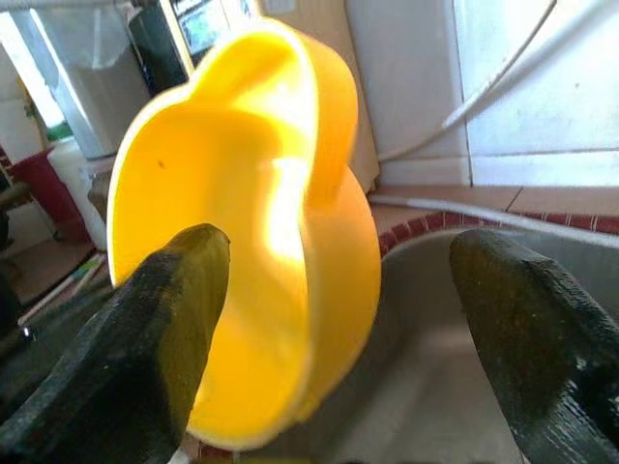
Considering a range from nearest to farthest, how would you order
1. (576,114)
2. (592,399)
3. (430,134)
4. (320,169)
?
(592,399)
(320,169)
(576,114)
(430,134)

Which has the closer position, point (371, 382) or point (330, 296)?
point (330, 296)

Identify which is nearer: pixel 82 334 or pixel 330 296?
pixel 82 334

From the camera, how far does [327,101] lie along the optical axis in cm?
9.3

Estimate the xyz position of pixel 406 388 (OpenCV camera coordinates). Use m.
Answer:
(0.103, 0.168, 0.394)

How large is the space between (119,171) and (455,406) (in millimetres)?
367

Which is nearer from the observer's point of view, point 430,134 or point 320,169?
point 320,169

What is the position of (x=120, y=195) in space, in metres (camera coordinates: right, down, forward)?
(-0.075, -0.012, 0.155)

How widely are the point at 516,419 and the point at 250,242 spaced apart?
4.96 inches

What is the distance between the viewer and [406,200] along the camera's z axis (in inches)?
17.30

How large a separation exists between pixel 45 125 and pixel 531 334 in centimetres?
68.8

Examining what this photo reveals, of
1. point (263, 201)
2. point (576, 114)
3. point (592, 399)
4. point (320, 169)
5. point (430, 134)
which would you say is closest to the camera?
point (592, 399)

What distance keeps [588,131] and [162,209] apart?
1.258ft

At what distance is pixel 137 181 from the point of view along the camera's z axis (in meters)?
0.157

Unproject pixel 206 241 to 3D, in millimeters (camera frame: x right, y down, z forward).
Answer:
(-24, 4, 91)

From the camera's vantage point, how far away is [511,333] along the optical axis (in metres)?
0.072

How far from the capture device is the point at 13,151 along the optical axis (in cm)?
69.0

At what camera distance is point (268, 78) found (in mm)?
124

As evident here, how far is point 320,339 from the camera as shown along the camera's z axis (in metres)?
0.097

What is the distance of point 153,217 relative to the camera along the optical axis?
6.58 inches

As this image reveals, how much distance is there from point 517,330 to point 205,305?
0.063m

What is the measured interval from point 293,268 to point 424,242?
264 millimetres

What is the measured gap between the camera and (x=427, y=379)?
0.400m
